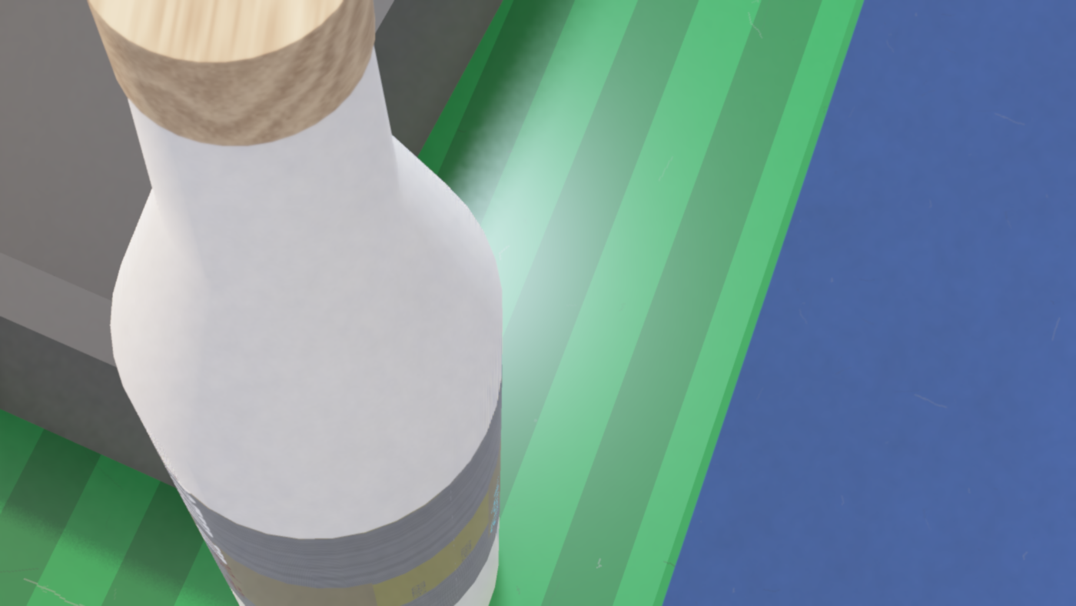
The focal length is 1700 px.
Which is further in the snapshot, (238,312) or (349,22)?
(238,312)

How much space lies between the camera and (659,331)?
41.2 cm

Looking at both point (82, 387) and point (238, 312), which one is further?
point (82, 387)

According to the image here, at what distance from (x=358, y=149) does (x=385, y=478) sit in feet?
0.221

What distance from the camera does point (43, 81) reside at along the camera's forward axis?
1.420 feet

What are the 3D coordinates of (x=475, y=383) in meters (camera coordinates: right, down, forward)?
(-0.009, 0.012, 0.254)

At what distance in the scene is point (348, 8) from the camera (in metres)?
0.176

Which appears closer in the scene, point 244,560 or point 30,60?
point 244,560

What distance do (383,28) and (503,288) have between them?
81mm

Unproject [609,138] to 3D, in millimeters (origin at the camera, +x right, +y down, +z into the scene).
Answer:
(18, -42, 434)

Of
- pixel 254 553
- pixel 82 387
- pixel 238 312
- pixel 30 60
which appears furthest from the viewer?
pixel 30 60

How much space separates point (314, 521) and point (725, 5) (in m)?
0.236

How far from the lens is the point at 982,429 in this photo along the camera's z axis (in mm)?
1281

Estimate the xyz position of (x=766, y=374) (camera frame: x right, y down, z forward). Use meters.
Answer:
(0.174, 0.055, 1.295)

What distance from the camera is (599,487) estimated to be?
15.56 inches

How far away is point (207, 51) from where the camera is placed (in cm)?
17.1

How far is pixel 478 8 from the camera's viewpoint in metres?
0.429

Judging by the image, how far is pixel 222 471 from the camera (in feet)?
0.814

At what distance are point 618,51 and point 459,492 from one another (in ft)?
0.629

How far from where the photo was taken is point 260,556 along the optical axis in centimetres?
28.5

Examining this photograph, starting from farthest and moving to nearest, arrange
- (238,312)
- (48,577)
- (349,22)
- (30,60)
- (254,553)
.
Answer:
(30,60), (48,577), (254,553), (238,312), (349,22)

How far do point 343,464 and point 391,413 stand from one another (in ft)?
0.036

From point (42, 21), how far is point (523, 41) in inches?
4.91
